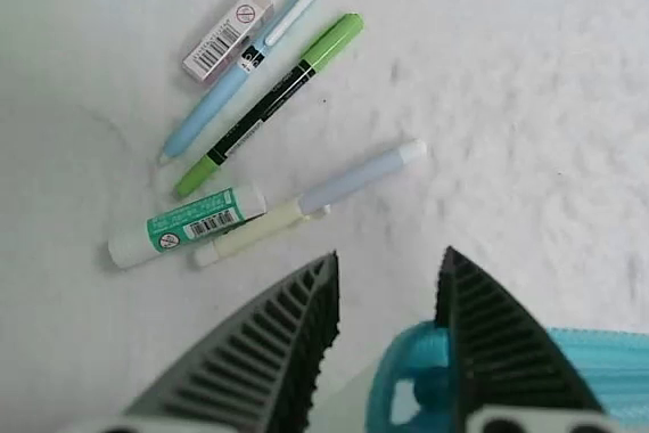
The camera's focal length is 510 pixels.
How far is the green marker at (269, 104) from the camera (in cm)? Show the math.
Actual size ~ 14.3 cm
Opposite edges: (178, 195), (359, 15)
Size in pixels = sqrt((359 - 178)**2 + (195 - 15)**2) = 255 px
Distance = focal length * actual size / size in pixels = 510 * 14.3 / 255 = 28.6 cm
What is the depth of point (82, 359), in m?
0.28
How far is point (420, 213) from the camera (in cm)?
29.9
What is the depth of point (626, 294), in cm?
30.6
